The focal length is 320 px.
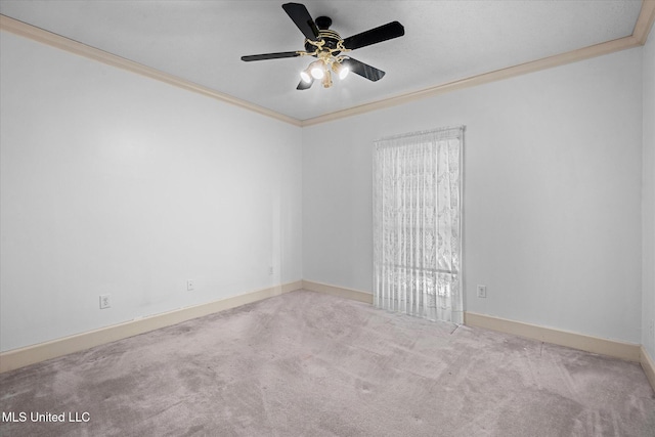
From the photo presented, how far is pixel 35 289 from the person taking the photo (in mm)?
2582

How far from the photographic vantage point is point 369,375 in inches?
94.7

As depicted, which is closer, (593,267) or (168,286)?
(593,267)

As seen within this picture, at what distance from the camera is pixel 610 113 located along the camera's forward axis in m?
2.72

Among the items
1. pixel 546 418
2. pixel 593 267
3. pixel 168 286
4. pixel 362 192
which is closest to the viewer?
pixel 546 418

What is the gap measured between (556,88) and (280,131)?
10.9 feet

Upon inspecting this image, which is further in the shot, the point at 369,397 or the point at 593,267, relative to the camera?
the point at 593,267

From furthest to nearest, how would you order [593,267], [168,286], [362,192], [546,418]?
[362,192], [168,286], [593,267], [546,418]

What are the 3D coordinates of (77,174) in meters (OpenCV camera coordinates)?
(-2.19, -0.39, 2.80)

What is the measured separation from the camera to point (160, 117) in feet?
11.1

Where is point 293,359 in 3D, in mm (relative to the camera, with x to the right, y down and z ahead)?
(-285, 1173, 2652)

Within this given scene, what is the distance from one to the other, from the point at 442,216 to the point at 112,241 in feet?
11.1

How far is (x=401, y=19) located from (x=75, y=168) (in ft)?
9.77

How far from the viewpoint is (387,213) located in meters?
4.03

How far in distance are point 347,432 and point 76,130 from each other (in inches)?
126

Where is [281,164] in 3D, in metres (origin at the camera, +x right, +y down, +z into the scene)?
(-0.68, -0.81, 4.75)

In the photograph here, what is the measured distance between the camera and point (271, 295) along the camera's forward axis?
14.9 feet

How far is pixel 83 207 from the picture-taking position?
112 inches

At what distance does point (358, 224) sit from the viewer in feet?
14.4

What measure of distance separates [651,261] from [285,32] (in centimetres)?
326

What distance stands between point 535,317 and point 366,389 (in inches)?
76.6

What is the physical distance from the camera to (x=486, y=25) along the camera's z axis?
2461 millimetres

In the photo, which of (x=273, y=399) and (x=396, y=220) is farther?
(x=396, y=220)
